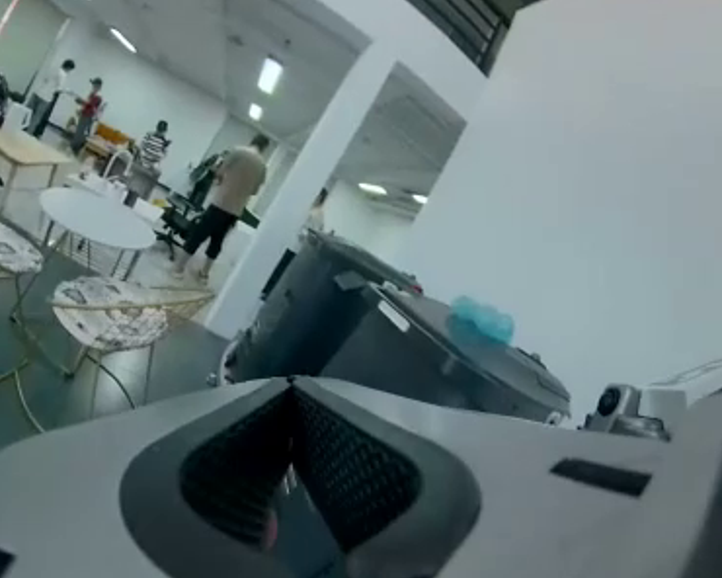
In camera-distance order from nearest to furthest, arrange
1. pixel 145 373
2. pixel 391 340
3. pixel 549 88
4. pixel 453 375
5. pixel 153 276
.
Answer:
pixel 453 375 < pixel 391 340 < pixel 145 373 < pixel 549 88 < pixel 153 276

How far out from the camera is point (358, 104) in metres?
1.739

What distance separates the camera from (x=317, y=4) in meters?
1.385

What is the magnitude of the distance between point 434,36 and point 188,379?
9.302 ft

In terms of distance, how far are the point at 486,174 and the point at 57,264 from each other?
2.862 meters

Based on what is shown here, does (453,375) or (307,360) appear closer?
(453,375)

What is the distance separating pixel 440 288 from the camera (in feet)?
5.881

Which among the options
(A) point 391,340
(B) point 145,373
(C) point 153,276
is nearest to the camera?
(A) point 391,340

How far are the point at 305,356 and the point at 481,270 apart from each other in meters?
1.016

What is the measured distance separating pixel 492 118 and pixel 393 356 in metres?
2.002

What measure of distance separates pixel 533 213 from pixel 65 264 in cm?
282.1

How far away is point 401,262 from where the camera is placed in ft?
7.176

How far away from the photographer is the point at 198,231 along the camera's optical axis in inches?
121.28

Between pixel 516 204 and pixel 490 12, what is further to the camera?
pixel 490 12

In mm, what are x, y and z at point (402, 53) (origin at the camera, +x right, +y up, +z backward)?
(381, 1626, -1706)

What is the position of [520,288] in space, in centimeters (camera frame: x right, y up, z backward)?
(75.3, -1.4, -138.6)

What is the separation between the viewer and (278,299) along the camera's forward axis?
1513mm

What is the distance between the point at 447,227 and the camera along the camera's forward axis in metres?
1.934

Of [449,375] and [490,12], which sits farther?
[490,12]

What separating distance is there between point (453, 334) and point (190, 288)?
2870 mm

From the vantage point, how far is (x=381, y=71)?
1705mm

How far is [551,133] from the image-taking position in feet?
4.800

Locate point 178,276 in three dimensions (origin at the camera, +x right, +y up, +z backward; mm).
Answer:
(-1979, 78, -2836)
